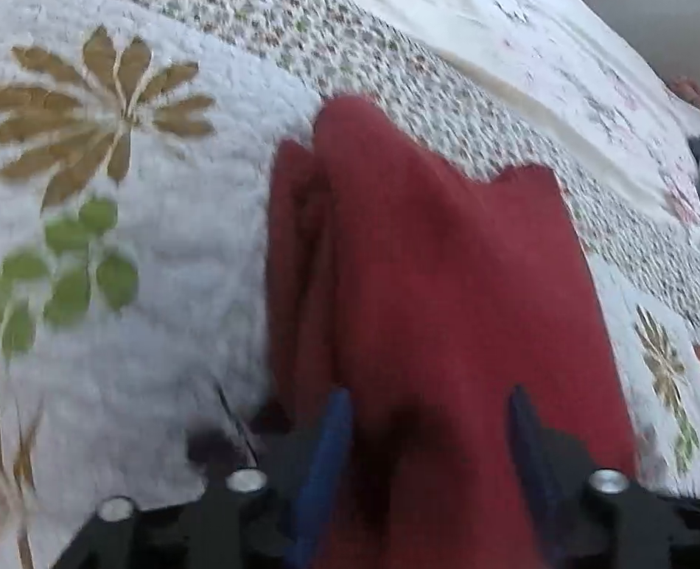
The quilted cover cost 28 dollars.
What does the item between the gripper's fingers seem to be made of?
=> It seems to be made of soft fabric.
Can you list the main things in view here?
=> There is a folded red cloth, a pale quilted cover with flowers and leaves, other patterned fabric, and a black and blue gripper.
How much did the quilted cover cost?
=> It cost 28 dollars.
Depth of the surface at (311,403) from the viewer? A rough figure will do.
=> Its depth is about 193 millimetres.
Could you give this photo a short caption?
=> A robot gripper reaches toward a piece of folded cloth lying on a flowery quilted bedspread.
